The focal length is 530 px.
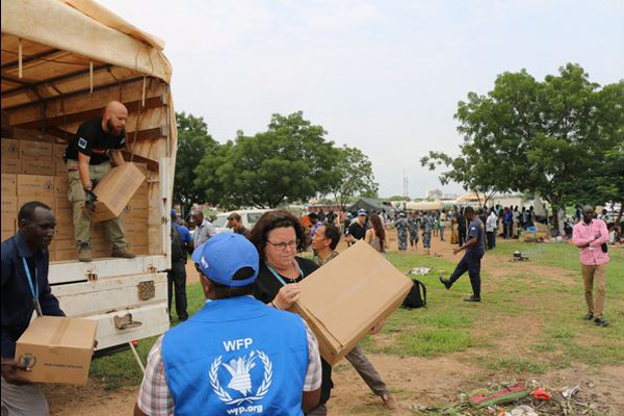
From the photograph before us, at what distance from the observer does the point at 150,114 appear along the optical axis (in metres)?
4.93

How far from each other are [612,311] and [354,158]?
38.5 m

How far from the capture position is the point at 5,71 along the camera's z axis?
4.32 meters

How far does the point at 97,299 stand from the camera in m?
4.14

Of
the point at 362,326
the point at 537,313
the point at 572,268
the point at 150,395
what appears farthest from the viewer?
the point at 572,268

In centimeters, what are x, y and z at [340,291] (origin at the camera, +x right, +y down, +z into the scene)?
(14, 41, 261)

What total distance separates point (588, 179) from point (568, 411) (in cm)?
2141

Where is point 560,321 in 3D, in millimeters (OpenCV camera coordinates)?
(3594, 1650, 7695)

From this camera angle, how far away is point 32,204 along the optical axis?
103 inches

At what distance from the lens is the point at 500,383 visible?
5.06 metres

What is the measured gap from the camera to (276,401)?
5.14 ft

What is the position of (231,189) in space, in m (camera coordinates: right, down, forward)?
(-4.84, -1.09, 31.91)

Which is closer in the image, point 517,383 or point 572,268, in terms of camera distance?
point 517,383

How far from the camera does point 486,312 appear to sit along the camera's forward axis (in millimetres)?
8500

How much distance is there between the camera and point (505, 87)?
26188 mm

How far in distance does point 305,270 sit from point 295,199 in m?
30.4

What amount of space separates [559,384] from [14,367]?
186 inches

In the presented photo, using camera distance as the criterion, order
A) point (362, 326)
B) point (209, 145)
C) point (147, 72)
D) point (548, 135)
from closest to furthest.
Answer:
1. point (362, 326)
2. point (147, 72)
3. point (548, 135)
4. point (209, 145)

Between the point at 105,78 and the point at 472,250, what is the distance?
6.55 metres

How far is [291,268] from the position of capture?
2.86 metres

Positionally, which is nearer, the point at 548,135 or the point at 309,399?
the point at 309,399

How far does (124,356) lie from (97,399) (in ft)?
4.23

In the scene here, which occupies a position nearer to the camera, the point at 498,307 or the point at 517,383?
the point at 517,383
